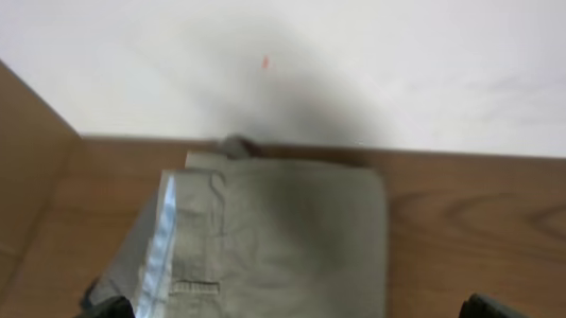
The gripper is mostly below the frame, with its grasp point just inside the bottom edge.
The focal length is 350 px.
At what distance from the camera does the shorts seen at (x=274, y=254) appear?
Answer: The image puts the shorts seen at (x=274, y=254) at a depth of 0.396 meters.
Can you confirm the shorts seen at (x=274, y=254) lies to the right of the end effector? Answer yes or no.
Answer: no
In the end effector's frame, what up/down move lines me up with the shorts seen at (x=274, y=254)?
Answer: In the gripper's frame, the vertical correction needed to align with the shorts seen at (x=274, y=254) is 0.167 meters down.
